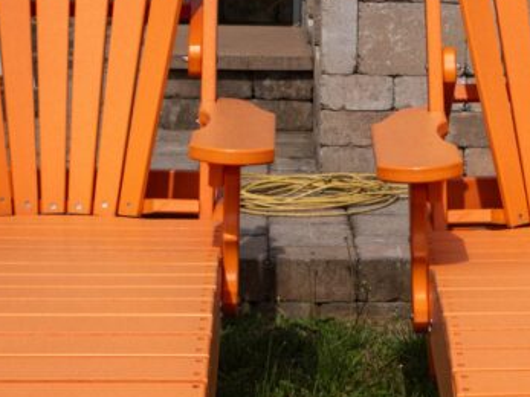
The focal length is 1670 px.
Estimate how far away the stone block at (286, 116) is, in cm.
581.6
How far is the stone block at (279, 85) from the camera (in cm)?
577.3
